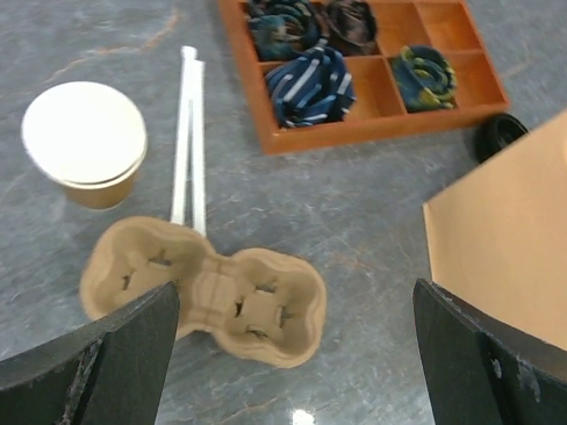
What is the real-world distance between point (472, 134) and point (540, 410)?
0.627 m

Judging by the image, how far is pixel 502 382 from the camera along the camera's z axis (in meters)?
0.082

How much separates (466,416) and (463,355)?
1.3 centimetres

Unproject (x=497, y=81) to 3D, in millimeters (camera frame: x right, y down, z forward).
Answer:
(293, -178, 617)

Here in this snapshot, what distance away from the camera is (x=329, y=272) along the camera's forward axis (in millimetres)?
500

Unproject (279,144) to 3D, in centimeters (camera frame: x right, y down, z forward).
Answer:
(-0.4, -7.5, 51.1)

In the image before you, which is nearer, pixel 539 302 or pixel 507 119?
pixel 539 302

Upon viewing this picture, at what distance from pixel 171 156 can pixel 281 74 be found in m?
0.145

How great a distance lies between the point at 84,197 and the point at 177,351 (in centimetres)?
16.3

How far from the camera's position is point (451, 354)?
0.109 m

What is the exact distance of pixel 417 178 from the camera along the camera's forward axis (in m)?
0.581

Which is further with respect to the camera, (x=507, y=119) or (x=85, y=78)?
(x=507, y=119)

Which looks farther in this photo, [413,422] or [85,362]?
[413,422]

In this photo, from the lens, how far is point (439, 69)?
0.577m

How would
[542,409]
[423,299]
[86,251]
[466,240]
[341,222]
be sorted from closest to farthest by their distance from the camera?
[542,409]
[423,299]
[86,251]
[466,240]
[341,222]

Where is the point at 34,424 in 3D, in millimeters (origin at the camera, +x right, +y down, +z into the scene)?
(-38, 32, 68)

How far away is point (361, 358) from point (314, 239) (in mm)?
138

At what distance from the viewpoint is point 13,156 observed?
0.449 meters

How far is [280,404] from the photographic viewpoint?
1.432ft

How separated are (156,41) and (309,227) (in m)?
0.278

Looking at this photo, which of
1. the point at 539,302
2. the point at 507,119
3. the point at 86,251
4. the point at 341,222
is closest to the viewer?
the point at 539,302

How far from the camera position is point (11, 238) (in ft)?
1.384

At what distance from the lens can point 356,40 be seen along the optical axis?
547mm
